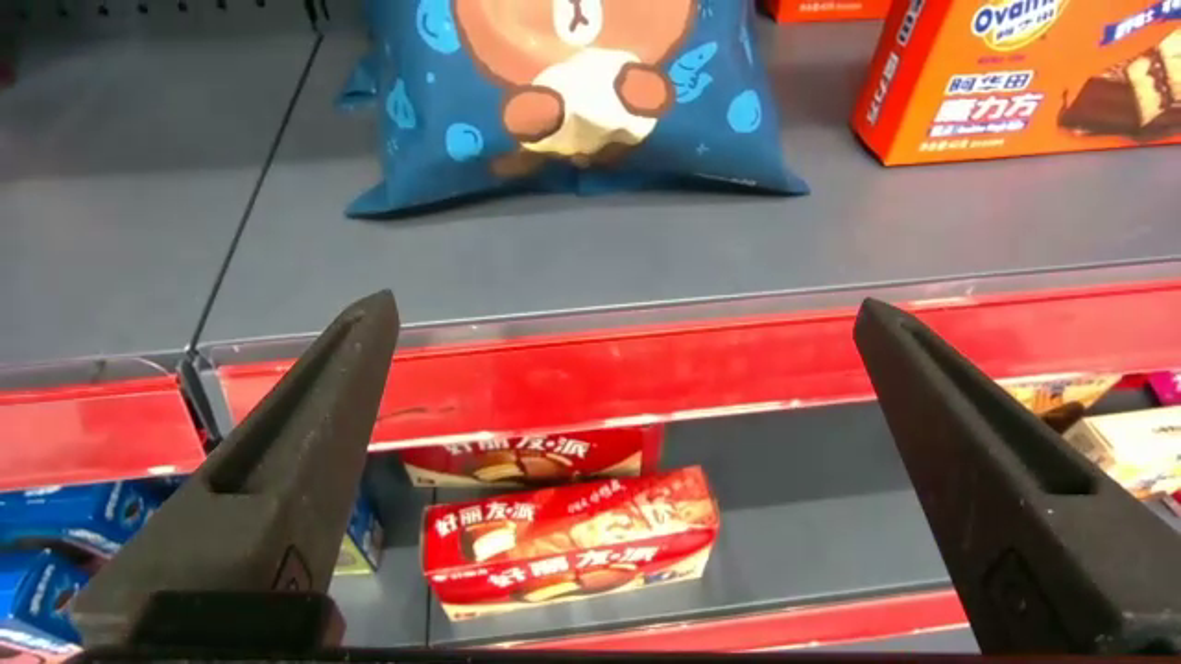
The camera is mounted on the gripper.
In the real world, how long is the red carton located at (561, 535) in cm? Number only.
23.2
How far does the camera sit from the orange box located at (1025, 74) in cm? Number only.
26.0
